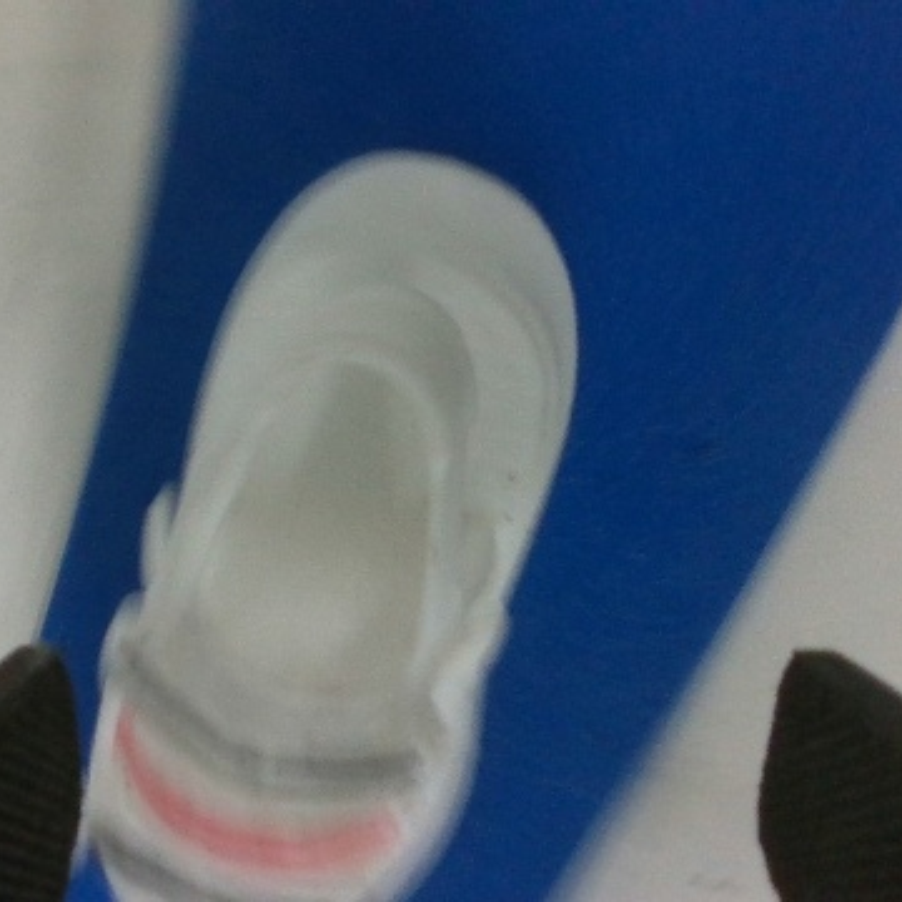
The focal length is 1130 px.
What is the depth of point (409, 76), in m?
0.15
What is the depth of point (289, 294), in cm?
16.4
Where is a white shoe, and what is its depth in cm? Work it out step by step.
Location: (304, 642)
Edge pixels: (165, 496), (510, 592)
Span in pixels = √((510 - 165)² + (592 - 496)²) = 358 px
Actual span ≈ 5.5 cm
Depth = focal length · actual span / span in pixels = 1130 · 5.5 / 358 = 17.4 cm
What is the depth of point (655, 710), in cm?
17.2
